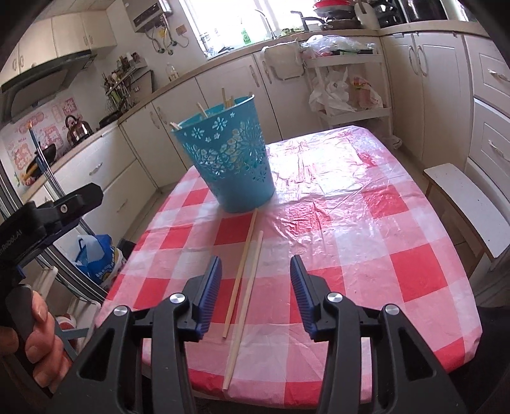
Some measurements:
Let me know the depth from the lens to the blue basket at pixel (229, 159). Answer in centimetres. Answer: 24.6 centimetres.
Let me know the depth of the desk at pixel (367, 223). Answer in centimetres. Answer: 21.2 centimetres.
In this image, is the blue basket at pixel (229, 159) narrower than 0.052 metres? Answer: no
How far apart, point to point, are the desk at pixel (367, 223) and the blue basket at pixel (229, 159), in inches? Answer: Just about 7.5 inches.
